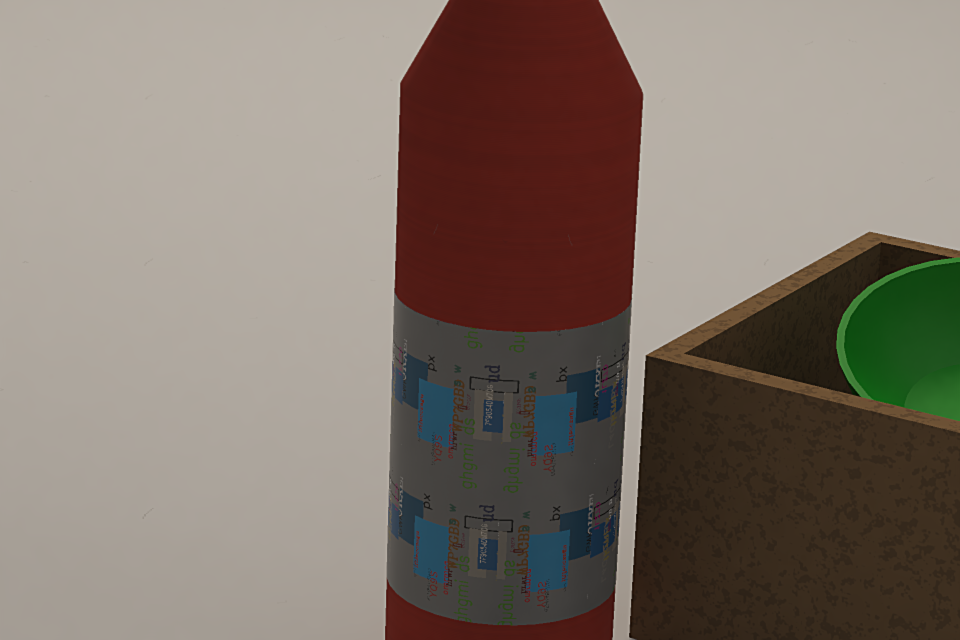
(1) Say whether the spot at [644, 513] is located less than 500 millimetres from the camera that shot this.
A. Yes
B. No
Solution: B. No
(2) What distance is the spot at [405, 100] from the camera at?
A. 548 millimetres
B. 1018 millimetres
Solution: B. 1018 millimetres
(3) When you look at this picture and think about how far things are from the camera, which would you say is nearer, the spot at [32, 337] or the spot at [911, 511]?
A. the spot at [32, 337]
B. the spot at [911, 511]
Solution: B. the spot at [911, 511]
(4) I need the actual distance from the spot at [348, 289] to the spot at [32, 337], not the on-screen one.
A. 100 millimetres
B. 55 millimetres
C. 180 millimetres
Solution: C. 180 millimetres
